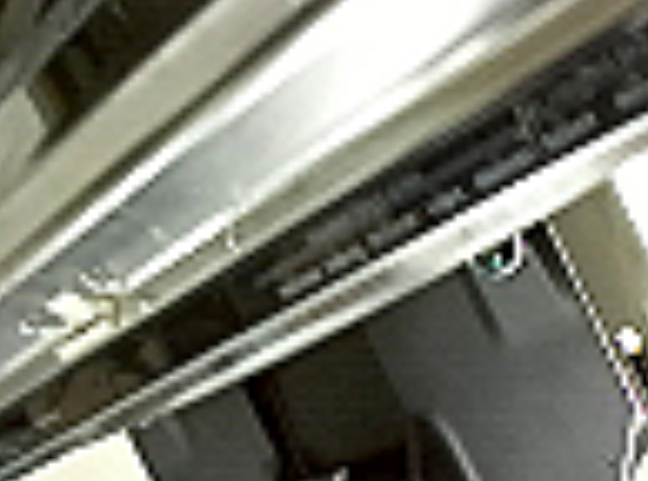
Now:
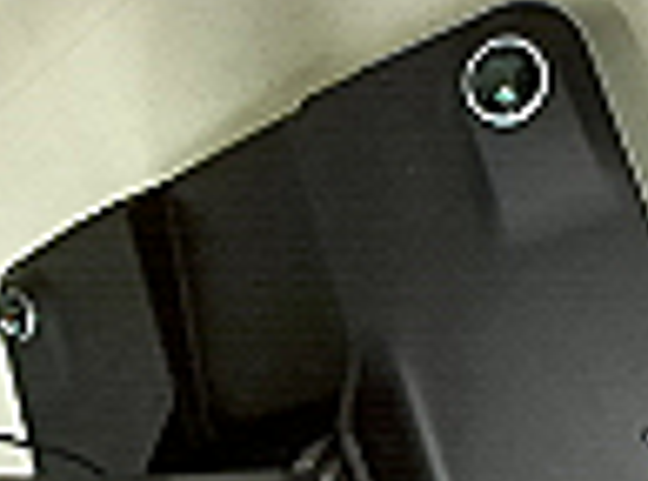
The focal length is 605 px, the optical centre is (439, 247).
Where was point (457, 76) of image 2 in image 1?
hidden
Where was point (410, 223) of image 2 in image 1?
[438, 338]
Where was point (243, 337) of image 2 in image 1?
[318, 406]
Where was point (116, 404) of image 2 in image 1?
[231, 464]
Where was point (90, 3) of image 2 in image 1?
hidden
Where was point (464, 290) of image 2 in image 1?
[481, 379]
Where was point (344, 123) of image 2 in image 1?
hidden
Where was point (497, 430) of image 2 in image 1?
[515, 464]
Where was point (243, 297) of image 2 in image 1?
[313, 378]
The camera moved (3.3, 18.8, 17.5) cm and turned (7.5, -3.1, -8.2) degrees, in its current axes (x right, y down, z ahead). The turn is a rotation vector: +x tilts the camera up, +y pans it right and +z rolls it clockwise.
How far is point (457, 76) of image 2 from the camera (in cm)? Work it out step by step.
In image 1: hidden, so can't triangulate
Estimated depth: about 39.5 cm
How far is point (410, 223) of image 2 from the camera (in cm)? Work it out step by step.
In image 1: (438, 338)
Lens distortion: small
Corrected for the turn = (438, 338) rotated by (-7.5, 3.1, 8.2) degrees = (452, 422)
Shift in y = 422 - 223 = 199 px
Pixels from centre = 422 - 247 = 175 px
Depth = (focal length * move down - pixels from centre * move ahead) / shift = (605 * 18.8 - 175 * 17.5) / 199 = (11374 - 3062.5) / 199 = 8311.5 / 199 = 41.8 cm
